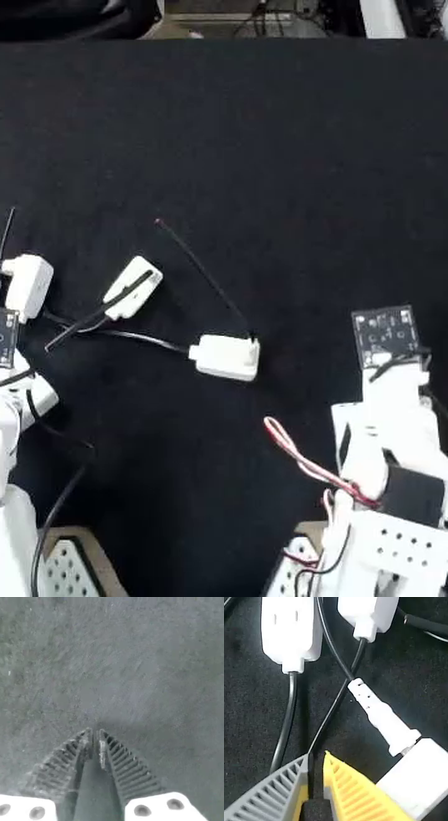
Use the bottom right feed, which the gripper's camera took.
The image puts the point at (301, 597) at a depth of 15 cm.
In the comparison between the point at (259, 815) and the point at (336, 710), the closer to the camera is the point at (259, 815).
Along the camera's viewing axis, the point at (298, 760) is 12 cm out.
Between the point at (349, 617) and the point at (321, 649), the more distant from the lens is the point at (321, 649).
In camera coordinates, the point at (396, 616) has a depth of 16 cm.
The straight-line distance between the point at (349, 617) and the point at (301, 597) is 3 cm.
